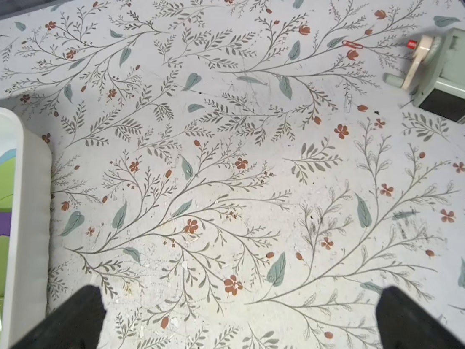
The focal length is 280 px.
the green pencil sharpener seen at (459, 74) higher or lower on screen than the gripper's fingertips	higher
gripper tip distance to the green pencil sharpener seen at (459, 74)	32 centimeters
